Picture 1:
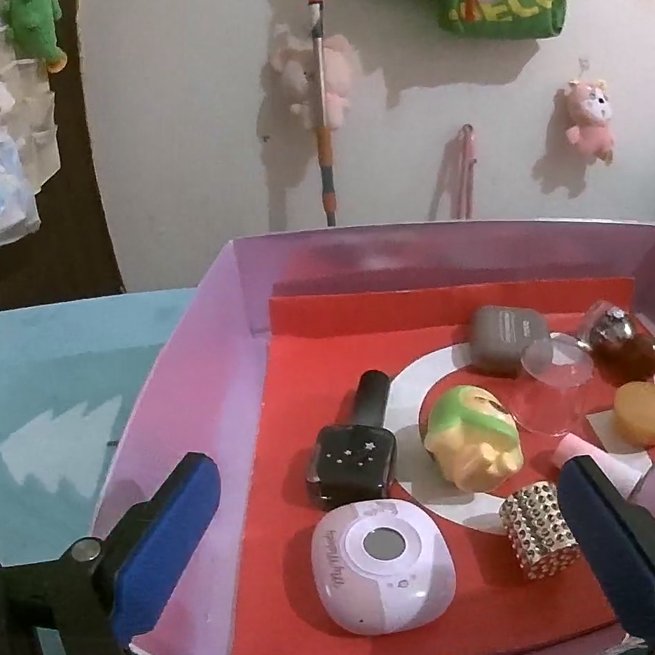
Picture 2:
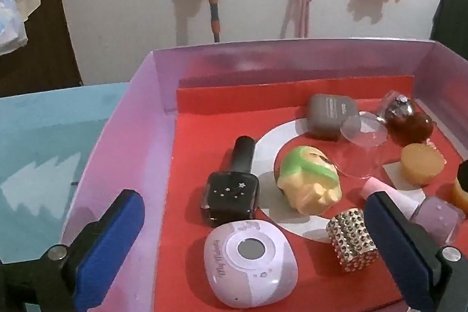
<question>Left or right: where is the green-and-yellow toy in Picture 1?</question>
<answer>Right</answer>
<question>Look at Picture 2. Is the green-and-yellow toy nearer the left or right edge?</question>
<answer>Right</answer>
